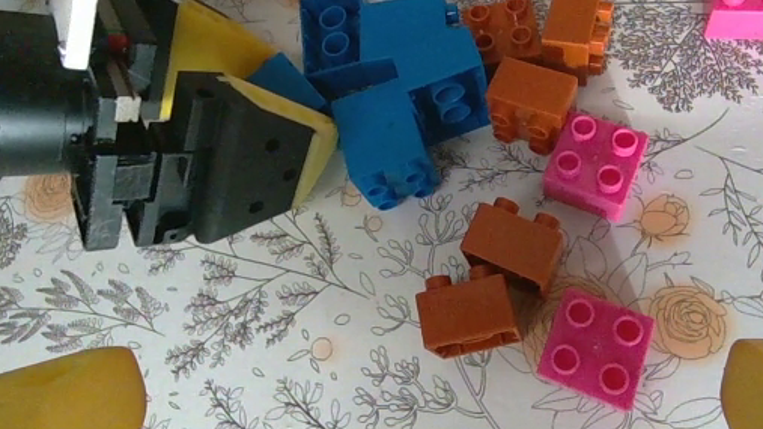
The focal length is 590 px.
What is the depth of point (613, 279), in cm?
22.2
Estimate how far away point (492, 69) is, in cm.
25.4
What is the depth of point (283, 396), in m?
0.230
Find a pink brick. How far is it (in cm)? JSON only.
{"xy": [596, 346], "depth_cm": 19.4}
